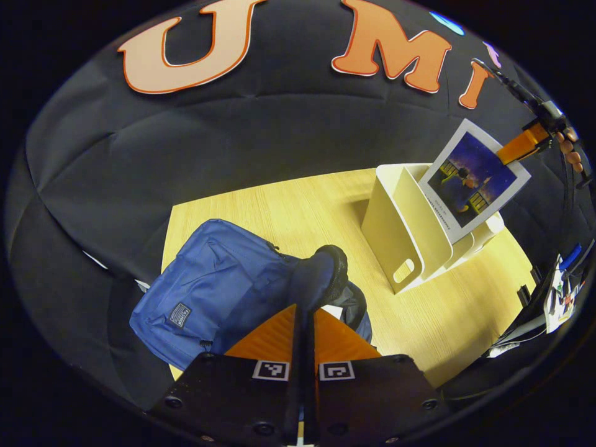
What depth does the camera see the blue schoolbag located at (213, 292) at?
297mm

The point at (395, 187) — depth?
404mm

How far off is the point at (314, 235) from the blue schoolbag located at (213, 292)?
281mm

